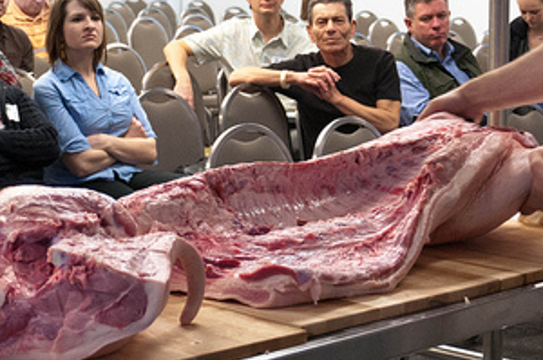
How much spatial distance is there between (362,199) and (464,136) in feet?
0.77

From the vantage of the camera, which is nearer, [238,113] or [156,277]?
[156,277]

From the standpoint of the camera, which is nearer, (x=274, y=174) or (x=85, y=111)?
(x=274, y=174)

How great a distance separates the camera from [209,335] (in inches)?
70.1

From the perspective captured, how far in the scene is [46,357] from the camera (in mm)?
1648

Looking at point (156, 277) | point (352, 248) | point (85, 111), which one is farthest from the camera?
point (85, 111)

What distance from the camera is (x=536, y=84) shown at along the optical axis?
234 cm

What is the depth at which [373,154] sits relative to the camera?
247cm

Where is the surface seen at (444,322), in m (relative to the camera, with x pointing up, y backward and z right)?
(-0.23, -2.01, 0.28)

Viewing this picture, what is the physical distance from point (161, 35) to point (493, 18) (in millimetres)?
7011

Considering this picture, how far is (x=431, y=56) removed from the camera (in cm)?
594

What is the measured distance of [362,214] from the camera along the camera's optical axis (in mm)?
2362

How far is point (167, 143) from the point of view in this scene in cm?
516

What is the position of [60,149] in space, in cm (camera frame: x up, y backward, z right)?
(11, -447, -76)

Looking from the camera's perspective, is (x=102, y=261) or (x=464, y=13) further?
(x=464, y=13)

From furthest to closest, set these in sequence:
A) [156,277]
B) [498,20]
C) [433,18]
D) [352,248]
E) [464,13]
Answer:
[464,13]
[433,18]
[498,20]
[352,248]
[156,277]

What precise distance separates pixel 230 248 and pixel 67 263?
44 centimetres

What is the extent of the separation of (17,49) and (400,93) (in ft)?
7.49

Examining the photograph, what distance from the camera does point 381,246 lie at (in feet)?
7.12

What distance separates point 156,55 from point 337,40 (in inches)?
166

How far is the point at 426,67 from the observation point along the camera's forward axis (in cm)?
595

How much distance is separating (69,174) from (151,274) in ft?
9.85

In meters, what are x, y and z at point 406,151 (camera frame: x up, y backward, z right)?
(0.06, -2.43, 0.26)
